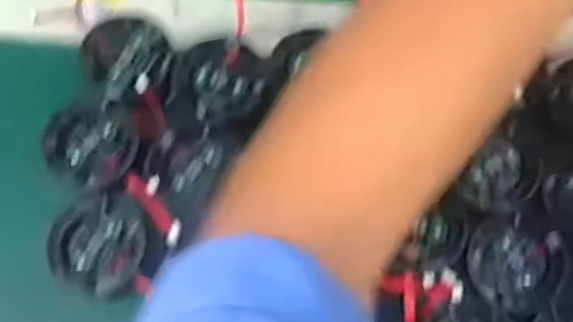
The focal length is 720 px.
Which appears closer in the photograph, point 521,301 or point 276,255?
point 276,255

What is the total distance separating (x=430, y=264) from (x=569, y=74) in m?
0.138

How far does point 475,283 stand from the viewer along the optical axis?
0.368 m

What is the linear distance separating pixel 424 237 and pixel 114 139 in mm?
183

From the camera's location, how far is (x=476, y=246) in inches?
14.77

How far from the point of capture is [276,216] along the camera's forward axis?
0.254 meters

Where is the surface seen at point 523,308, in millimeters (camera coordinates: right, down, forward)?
(124, 77, 361)

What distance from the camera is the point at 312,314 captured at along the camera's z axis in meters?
0.215

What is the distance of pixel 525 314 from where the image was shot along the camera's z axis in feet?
1.181

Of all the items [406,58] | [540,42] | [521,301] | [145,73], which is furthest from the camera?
[145,73]

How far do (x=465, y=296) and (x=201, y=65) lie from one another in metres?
0.200

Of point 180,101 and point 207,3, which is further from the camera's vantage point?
point 207,3

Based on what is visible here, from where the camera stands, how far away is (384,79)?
0.846 feet

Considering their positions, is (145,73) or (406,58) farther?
(145,73)

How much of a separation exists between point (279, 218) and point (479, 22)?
0.110 metres

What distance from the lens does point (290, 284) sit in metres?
0.218

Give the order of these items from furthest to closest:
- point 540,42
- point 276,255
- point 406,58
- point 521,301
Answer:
point 521,301 → point 540,42 → point 406,58 → point 276,255

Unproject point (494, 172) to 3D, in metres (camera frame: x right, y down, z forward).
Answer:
(0.115, 0.007, 0.386)

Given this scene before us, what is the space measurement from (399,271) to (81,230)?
0.172 metres

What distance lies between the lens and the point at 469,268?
1.220 ft

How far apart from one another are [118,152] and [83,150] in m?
0.018

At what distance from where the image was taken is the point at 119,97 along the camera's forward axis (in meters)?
0.424

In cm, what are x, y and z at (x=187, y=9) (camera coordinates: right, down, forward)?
(-6.4, -10.0, 48.6)
